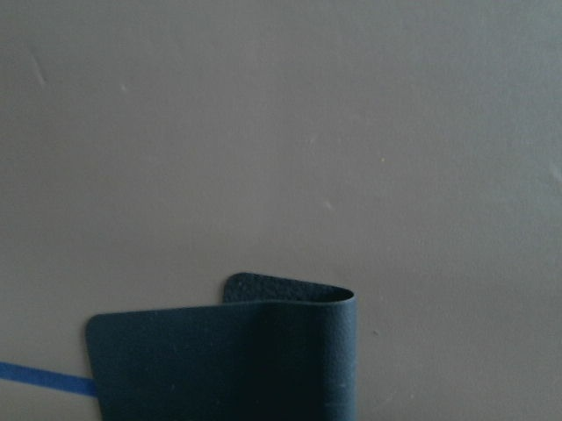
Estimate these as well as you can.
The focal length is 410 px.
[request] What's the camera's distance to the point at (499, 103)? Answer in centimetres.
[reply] 16.5 centimetres
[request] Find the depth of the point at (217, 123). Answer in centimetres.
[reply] 18.6 centimetres
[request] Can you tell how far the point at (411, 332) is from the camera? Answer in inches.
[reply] 7.2 inches
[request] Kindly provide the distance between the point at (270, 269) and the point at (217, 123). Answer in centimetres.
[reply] 7.2 centimetres
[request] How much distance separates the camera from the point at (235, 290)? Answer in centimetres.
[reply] 19.3 centimetres
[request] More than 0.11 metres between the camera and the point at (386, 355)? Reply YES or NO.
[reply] YES
